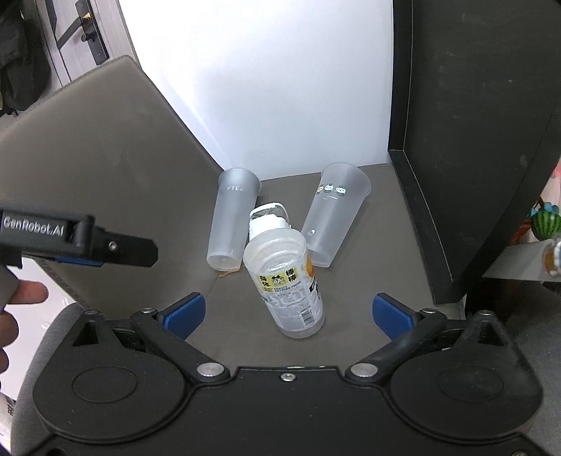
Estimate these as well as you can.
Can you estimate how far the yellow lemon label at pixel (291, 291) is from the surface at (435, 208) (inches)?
About 9.0 in
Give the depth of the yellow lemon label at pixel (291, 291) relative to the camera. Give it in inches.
About 8.7 in
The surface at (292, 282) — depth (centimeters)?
About 21.6 cm
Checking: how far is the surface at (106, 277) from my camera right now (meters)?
About 0.279 m
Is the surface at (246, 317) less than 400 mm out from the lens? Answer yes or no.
Yes
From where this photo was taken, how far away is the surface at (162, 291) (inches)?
About 13.5 in
